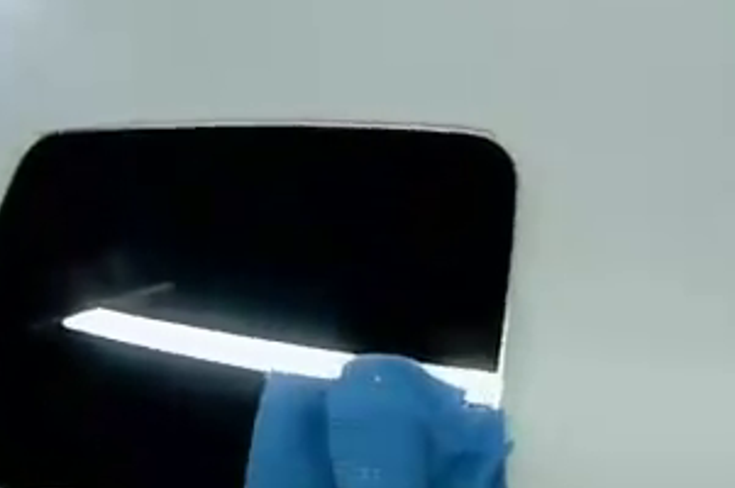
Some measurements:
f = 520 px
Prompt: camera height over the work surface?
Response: 14.4 centimeters

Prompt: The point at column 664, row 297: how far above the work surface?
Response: 0.0 centimeters

